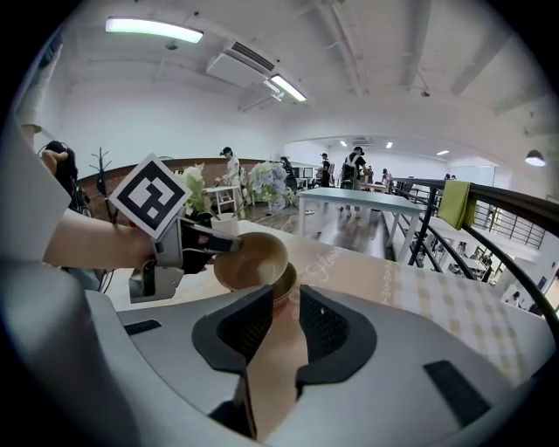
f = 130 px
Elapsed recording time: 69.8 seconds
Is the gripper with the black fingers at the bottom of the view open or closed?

Open

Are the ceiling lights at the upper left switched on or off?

The ceiling lights are switched on.

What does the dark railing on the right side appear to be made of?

Painted metal

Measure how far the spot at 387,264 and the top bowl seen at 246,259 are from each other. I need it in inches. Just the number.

13.6

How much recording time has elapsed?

The elapsed recording time is 69.8 seconds.

